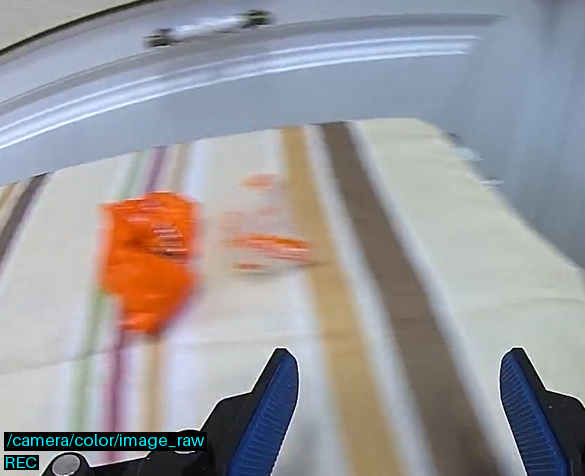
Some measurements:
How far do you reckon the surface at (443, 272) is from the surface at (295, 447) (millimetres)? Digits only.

120

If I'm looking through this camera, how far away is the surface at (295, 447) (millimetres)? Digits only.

162

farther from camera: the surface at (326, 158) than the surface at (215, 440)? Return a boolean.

true

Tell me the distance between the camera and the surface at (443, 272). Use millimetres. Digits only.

220

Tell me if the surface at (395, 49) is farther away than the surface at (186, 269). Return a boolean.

true

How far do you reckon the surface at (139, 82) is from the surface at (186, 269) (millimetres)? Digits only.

278

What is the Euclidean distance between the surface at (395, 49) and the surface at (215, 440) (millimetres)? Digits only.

455

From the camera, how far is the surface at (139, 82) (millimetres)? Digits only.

412

